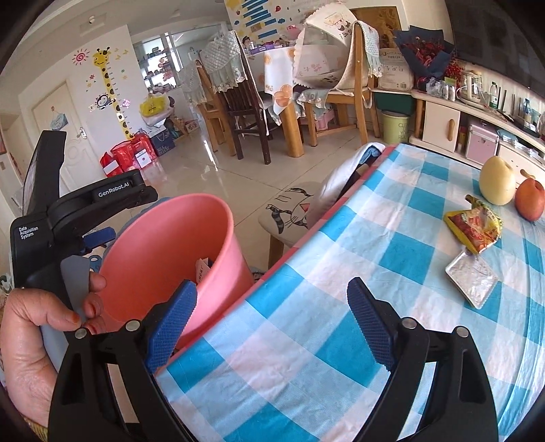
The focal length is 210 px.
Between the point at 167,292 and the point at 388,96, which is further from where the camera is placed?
the point at 388,96

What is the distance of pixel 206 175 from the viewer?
5.165 ft

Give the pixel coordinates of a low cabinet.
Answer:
(443,125)

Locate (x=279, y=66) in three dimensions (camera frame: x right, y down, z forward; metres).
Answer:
(0.032, -0.936, 0.980)

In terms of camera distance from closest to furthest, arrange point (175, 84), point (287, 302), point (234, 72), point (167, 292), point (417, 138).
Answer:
1. point (287, 302)
2. point (167, 292)
3. point (234, 72)
4. point (417, 138)
5. point (175, 84)

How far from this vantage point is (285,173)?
1.28 m

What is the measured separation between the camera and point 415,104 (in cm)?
97.7

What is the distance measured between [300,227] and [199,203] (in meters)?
0.30

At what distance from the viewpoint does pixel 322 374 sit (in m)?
0.14

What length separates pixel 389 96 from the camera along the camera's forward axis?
3.537 feet

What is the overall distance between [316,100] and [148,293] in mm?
1389

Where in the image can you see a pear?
[497, 183]

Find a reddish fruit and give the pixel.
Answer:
[529, 199]

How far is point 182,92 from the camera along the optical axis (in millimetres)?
2694

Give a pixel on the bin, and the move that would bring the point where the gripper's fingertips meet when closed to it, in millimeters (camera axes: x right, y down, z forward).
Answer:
(163, 258), offset (-192, 21, 195)

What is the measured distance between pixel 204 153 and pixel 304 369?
219.2 cm

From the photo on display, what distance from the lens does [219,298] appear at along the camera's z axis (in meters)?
0.19

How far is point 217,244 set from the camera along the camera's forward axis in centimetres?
34.0

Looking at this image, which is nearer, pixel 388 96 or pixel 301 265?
pixel 301 265

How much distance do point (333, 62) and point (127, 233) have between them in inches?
55.07

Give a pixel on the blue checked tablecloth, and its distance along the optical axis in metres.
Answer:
(341,306), 0.177 metres

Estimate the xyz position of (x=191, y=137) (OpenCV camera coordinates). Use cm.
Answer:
(-123.0, -131.7, 277.1)

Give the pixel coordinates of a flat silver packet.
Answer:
[471,278]
